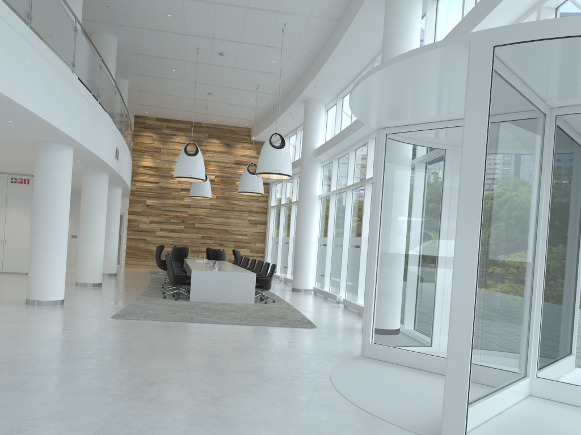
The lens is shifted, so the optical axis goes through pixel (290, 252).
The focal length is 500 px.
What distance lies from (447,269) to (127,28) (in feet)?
35.3

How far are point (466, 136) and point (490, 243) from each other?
85cm

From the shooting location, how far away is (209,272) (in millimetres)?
11638

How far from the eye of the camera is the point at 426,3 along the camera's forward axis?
914cm

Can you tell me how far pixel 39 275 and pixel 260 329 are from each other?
439 centimetres

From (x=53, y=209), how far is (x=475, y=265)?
324 inches

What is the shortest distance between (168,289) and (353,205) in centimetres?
539

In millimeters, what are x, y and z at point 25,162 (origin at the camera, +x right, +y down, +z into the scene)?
(-6682, -2272, 12676)

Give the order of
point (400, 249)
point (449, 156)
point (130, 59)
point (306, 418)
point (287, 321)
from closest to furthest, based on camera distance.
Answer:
point (306, 418), point (449, 156), point (400, 249), point (287, 321), point (130, 59)

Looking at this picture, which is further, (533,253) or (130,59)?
(130,59)

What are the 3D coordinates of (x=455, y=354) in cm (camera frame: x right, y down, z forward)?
(127, 79, 386)

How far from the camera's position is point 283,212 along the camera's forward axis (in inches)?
848

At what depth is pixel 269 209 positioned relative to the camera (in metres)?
23.0

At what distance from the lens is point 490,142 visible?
3777mm

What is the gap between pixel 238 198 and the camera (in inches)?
903

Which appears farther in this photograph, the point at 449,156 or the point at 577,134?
the point at 449,156

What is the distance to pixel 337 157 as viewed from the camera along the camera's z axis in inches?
599

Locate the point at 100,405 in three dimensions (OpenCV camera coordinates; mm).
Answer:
(-1598, 1290, 4236)

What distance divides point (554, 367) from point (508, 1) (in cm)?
412

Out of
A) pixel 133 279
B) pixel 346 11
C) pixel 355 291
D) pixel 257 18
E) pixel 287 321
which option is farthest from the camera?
pixel 133 279

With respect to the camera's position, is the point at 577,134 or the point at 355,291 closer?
the point at 577,134

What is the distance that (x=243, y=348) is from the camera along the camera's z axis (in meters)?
6.93

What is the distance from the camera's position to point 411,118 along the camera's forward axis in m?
6.22
